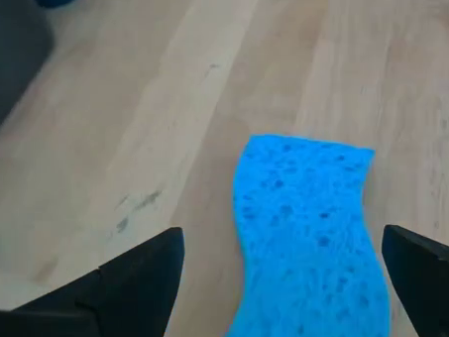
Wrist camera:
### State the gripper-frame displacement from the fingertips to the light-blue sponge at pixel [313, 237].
Right 0.020 metres, down 0.023 metres, forward 0.040 metres.

